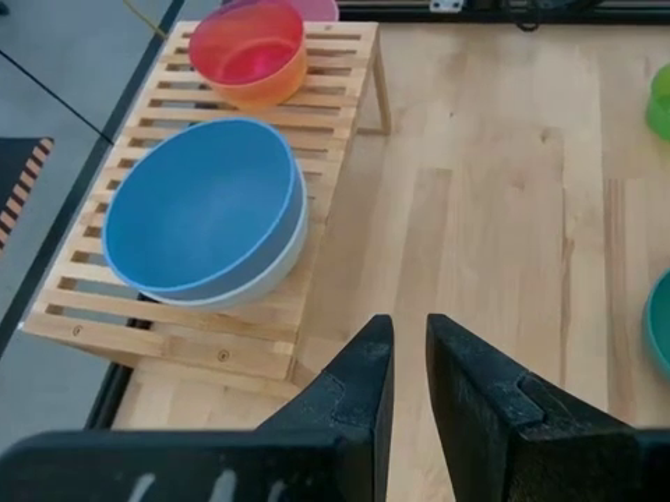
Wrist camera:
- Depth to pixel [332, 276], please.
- 565 mm
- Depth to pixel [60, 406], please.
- 1539 mm
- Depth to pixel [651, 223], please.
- 507 mm
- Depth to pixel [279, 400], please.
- 511 mm
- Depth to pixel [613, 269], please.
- 494 mm
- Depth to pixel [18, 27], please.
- 2579 mm
